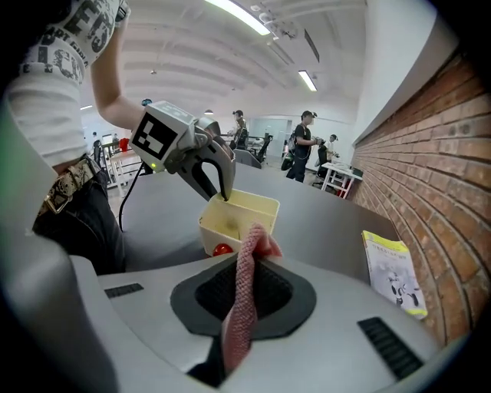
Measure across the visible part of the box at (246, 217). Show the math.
Real span ≈ 14.7 cm
Edges: (199, 228), (277, 211)
Span in the image = √((277 - 199)² + (228 - 211)²) = 80 px
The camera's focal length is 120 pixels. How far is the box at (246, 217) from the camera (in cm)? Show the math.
Distance from the camera = focal length × real span / span in the image = 120 × 14.7 / 80 = 22.1 cm
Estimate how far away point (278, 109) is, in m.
4.374
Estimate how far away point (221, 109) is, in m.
4.713
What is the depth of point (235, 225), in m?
0.231
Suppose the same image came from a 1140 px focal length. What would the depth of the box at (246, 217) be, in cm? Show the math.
Distance from the camera = focal length × real span / span in the image = 1140 × 14.7 / 80 = 209.5 cm
